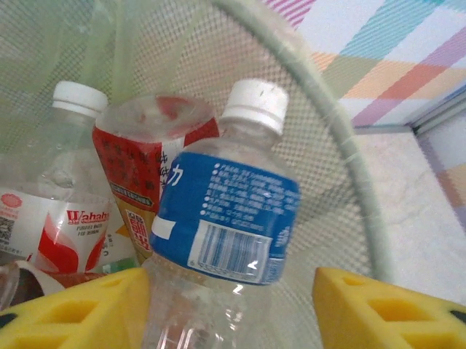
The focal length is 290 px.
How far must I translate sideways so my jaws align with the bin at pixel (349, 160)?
Right: 5.5 cm.
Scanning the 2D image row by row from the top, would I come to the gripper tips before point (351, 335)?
Yes.
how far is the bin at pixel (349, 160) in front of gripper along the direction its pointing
About 5.4 cm.
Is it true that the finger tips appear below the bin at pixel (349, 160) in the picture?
Yes.
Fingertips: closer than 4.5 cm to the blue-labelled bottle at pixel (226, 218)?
Yes.
